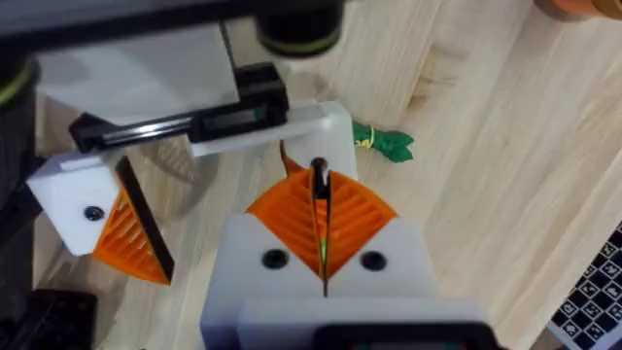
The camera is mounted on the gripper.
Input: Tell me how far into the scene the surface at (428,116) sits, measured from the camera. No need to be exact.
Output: 41 cm.
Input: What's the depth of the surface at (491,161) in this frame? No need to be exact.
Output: 45 cm.
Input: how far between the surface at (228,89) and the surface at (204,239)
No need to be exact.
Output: 31 cm.
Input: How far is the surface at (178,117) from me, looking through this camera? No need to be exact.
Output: 16 cm.
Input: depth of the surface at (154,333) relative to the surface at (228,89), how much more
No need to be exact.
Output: 31 cm.
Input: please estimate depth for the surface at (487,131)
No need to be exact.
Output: 43 cm.
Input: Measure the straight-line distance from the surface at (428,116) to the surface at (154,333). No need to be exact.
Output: 45 cm.
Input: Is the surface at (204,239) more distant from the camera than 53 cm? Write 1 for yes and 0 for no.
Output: 0
